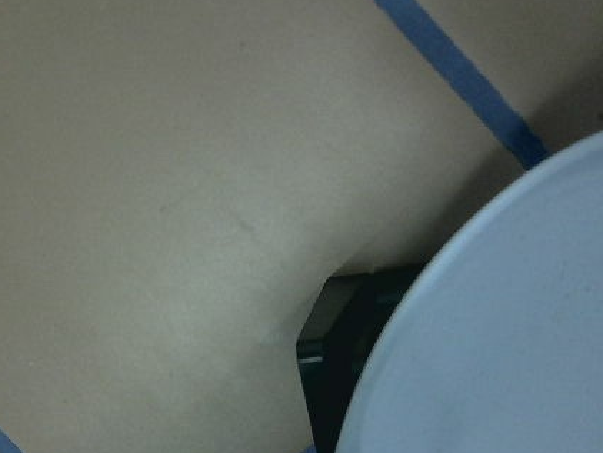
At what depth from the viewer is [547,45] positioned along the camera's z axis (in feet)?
0.707

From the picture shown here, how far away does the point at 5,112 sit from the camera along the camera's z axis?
0.245m

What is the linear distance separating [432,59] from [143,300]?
0.440 feet

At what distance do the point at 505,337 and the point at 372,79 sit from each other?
95 mm

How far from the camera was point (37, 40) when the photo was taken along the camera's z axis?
0.783ft

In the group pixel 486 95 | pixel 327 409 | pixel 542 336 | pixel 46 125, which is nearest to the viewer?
pixel 327 409

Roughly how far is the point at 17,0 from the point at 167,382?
0.151 m

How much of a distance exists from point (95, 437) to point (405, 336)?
154 millimetres

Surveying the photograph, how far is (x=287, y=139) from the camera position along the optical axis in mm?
232

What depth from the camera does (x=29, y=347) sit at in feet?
0.851

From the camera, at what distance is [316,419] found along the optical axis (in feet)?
0.551

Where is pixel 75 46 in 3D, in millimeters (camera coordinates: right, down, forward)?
(-81, -64, 237)

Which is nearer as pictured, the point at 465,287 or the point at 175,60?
the point at 465,287

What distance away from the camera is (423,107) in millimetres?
224

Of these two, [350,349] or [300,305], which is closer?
[350,349]

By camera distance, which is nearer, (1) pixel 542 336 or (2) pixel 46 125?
(1) pixel 542 336

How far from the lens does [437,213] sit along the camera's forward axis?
22.8 centimetres

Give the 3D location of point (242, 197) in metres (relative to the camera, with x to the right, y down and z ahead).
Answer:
(-0.021, -0.010, 0.237)

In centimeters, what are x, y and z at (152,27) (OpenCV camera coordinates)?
(-5.2, -6.9, 23.2)

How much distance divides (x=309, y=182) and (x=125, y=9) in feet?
0.288

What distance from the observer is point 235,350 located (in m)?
0.247

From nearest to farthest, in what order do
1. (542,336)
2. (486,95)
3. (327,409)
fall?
(327,409)
(542,336)
(486,95)

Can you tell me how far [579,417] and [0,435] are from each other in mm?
222
